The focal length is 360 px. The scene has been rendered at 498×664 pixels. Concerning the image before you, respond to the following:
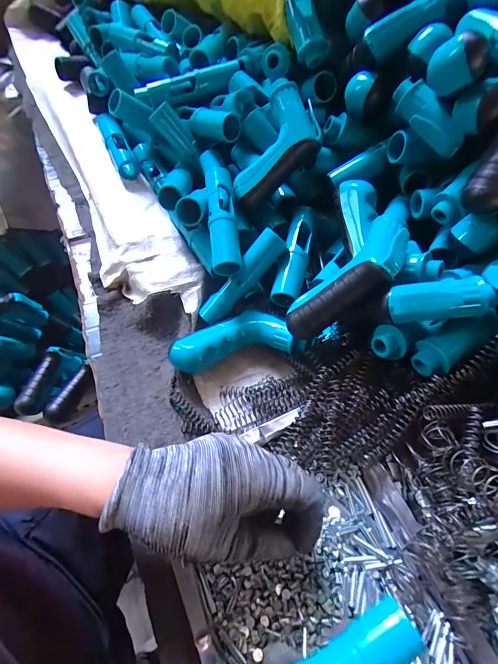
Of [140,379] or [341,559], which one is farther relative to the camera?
[140,379]

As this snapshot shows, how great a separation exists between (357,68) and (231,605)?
51.1 cm

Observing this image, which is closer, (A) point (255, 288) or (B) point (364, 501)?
(B) point (364, 501)

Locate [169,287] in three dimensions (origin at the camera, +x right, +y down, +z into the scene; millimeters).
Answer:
(-89, -49, 399)

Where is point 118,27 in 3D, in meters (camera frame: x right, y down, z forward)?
(-0.202, -0.473, 0.555)

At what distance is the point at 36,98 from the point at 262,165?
55.7 centimetres

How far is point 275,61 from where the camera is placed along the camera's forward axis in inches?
16.20

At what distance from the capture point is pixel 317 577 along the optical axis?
0.914ft

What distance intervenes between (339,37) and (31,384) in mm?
625

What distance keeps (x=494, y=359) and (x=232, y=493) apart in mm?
238

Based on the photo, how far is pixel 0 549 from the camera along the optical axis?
34.8cm

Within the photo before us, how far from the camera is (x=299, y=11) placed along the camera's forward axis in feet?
1.242

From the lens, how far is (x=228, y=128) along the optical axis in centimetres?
41.0

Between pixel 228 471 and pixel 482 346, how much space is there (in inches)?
8.83

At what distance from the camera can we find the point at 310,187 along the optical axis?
42.9 cm

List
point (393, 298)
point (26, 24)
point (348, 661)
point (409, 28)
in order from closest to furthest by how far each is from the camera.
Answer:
point (348, 661) < point (393, 298) < point (409, 28) < point (26, 24)

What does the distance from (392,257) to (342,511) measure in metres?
0.213

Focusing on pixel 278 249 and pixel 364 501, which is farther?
pixel 278 249

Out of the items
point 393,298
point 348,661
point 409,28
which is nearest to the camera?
point 348,661

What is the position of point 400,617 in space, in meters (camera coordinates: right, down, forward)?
(0.083, 0.157, 0.197)

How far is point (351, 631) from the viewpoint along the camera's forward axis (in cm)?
20.1

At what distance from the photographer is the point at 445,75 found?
287 mm

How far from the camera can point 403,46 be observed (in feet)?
1.154
